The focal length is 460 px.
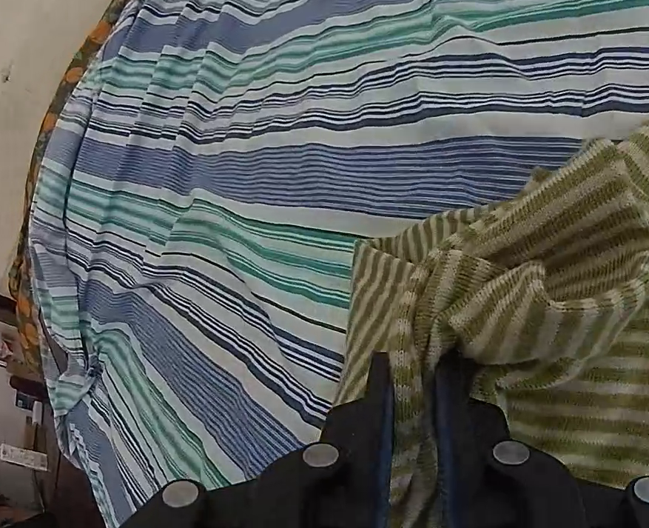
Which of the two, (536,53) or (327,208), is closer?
(536,53)

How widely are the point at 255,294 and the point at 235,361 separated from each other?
0.178 ft

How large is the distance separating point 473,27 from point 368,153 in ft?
0.364

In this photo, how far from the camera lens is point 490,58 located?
23.7 cm

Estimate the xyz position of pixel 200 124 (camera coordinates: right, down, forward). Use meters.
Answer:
(-0.159, -0.170, 0.536)

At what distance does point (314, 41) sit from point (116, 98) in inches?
14.91

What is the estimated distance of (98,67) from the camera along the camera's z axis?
2.107ft

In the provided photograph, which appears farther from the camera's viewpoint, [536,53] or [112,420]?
[112,420]

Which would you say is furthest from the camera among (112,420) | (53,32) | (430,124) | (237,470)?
(53,32)

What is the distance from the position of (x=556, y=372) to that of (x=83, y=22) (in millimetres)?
967

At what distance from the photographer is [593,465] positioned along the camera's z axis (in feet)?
0.326

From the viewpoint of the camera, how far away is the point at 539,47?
212 millimetres

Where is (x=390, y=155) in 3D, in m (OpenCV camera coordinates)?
(0.041, -0.068, 0.280)

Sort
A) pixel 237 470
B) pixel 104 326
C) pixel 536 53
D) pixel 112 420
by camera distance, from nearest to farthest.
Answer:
pixel 536 53, pixel 237 470, pixel 112 420, pixel 104 326

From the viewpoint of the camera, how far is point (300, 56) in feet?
1.388

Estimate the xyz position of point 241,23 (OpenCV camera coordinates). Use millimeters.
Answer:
(-127, -326, 561)

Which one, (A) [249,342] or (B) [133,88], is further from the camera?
(B) [133,88]

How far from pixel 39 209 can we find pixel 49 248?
0.214 ft

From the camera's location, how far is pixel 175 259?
0.464m

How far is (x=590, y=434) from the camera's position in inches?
4.05

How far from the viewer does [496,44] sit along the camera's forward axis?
0.237 meters

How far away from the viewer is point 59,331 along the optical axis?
2.053 ft

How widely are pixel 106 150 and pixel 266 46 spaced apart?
0.985 ft
